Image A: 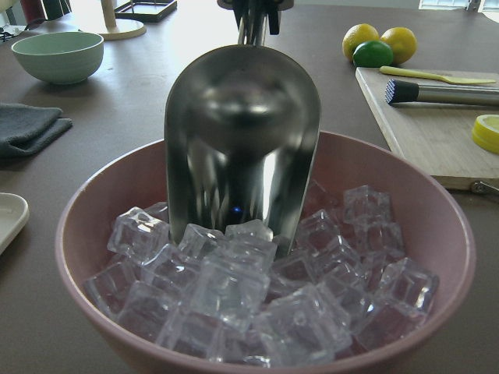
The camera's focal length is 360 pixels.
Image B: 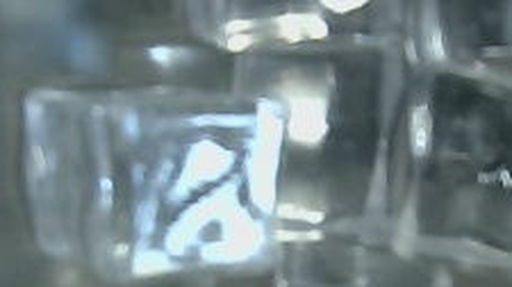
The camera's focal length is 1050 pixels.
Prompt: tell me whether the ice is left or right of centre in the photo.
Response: left

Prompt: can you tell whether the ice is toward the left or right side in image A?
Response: left

